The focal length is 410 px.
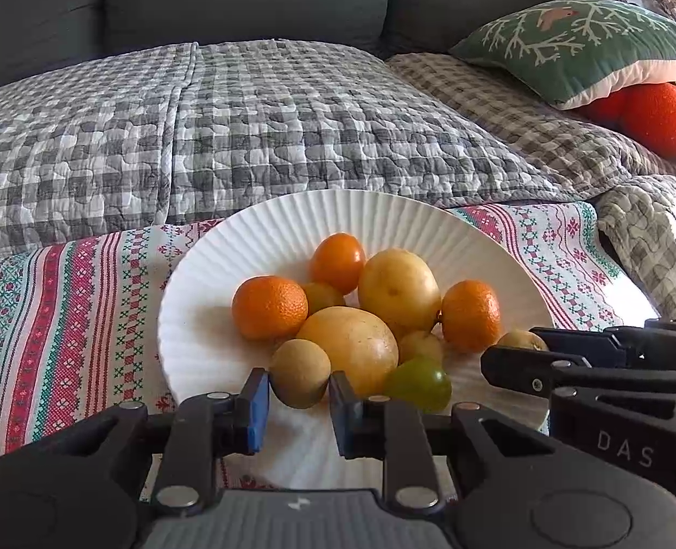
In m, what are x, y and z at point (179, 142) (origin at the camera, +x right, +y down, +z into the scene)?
(-0.128, -0.109, 0.302)

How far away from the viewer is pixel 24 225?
247 millimetres

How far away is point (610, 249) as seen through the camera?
0.331 m

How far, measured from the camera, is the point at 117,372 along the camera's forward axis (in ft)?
0.631

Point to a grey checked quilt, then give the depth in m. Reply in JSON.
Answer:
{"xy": [147, 143], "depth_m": 0.290}

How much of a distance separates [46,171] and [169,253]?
141 mm

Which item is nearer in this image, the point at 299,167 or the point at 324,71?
the point at 299,167

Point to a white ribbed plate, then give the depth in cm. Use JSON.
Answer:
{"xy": [223, 262], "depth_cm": 22.6}

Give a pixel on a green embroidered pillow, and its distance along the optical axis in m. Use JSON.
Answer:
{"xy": [582, 45], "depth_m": 0.389}

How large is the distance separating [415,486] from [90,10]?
2.912 ft

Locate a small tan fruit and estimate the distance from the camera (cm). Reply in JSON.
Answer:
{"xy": [301, 374], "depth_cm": 14.7}

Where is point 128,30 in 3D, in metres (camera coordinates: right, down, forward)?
(-0.384, -0.473, 0.590)

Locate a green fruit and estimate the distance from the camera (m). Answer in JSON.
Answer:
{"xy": [419, 382], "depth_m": 0.171}

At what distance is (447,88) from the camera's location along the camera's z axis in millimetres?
578

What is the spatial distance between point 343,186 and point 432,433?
9.84 inches

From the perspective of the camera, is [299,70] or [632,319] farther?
[299,70]

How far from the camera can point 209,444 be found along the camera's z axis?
77 millimetres

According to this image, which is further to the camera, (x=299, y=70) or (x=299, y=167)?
(x=299, y=70)

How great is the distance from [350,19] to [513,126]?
1.366ft

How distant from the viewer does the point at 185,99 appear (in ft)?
1.179

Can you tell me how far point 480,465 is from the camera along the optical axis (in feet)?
0.223

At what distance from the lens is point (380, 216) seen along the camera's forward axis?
275 mm
